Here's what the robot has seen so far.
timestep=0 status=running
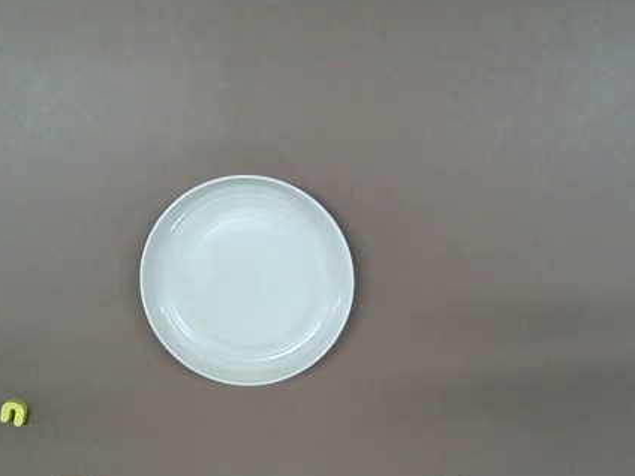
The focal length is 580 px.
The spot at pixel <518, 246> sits 56 centimeters from the camera.
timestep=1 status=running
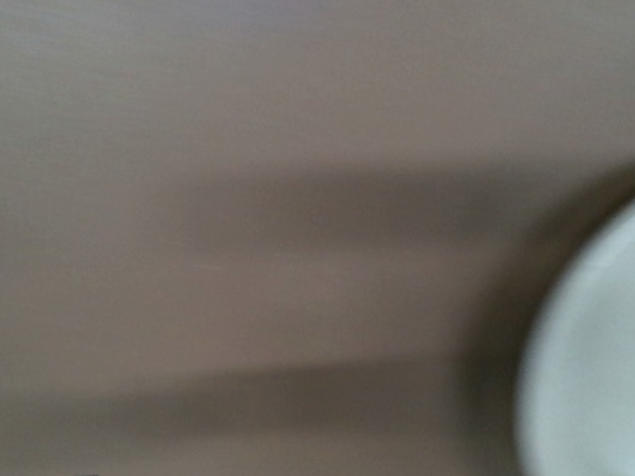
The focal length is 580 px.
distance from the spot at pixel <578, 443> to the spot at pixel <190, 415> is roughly 17 centimeters
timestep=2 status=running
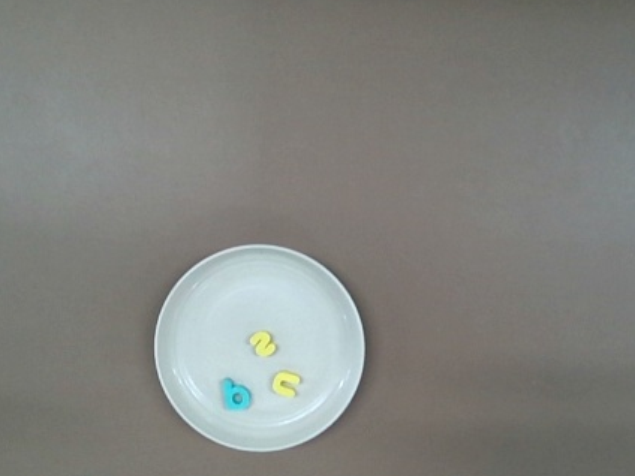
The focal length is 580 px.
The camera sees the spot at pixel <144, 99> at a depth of 56 centimeters.
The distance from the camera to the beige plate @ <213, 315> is 55 centimeters.
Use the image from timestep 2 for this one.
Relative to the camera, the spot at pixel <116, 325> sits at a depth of 56 centimeters.
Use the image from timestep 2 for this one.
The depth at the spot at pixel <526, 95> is 56 centimeters.
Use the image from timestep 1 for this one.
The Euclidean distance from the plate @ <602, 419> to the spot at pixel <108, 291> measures 22 centimeters.
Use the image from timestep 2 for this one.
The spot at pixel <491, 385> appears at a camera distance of 56 centimeters.
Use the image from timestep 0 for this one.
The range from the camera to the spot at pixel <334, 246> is 54 centimeters.
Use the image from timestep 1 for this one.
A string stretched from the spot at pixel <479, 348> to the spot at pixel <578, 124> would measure 10 centimeters.
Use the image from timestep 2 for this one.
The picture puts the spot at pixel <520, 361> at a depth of 56 centimeters.
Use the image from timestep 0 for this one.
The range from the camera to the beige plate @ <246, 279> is 55 centimeters.
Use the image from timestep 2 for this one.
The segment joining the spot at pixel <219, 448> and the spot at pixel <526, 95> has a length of 45 centimeters.
